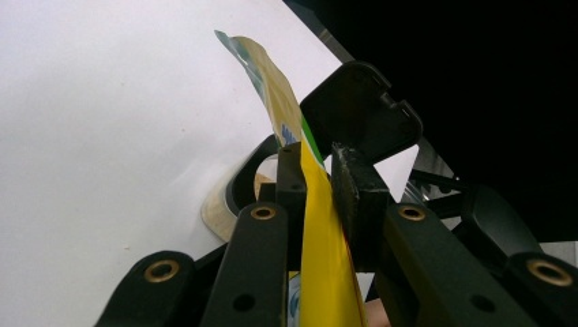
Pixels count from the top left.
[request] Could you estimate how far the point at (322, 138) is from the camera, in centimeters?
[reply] About 23.2 centimeters from the camera.
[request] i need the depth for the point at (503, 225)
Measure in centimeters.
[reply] I'd estimate 37.6 centimeters.
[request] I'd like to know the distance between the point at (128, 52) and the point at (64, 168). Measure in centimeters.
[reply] They're about 12.0 centimeters apart.
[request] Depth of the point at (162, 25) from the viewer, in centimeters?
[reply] The depth is 29.7 centimeters.
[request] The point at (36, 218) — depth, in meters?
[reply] The point at (36, 218) sits about 0.200 meters away.
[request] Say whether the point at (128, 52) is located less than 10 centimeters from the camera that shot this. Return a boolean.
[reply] false
